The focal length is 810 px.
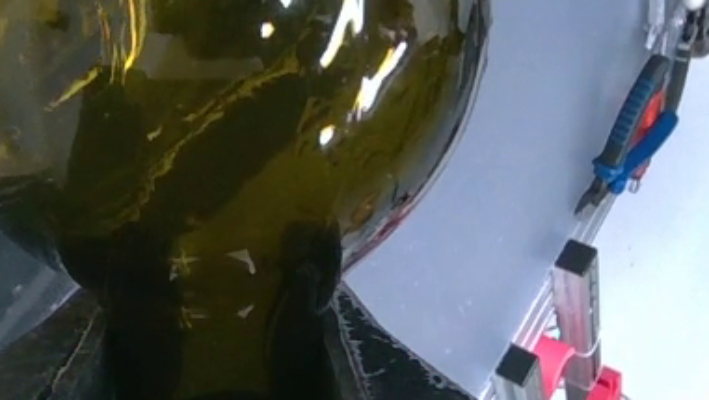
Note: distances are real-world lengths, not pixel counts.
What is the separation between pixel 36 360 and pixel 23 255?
153 mm

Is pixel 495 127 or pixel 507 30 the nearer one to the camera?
pixel 507 30

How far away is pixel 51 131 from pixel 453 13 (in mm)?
46

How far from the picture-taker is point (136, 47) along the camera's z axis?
73 mm

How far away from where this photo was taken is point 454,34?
9.4 cm

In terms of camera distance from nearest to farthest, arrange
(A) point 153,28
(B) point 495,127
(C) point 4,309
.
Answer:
(A) point 153,28 → (C) point 4,309 → (B) point 495,127

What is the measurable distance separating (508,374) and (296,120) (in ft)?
2.10

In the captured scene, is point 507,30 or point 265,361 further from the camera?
point 507,30

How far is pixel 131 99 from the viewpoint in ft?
0.24

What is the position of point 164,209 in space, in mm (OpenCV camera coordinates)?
(-19, 1, 80)

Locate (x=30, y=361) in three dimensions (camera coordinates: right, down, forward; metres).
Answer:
(-0.037, 0.019, 0.090)

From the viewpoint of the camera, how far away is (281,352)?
0.10m

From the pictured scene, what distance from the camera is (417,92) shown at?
0.09 metres

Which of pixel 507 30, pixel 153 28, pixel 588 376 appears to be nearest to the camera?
pixel 153 28

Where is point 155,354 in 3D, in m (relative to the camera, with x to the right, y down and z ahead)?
(-0.025, 0.019, 0.098)

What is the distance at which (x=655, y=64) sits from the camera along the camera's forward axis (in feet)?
2.29

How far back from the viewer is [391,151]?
9.1 centimetres

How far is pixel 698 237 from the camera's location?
89.15 inches

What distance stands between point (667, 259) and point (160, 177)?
2217mm

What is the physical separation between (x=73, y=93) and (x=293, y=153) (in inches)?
0.87

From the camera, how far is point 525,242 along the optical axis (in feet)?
2.08

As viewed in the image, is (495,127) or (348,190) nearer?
(348,190)

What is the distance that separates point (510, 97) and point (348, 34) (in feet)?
1.43
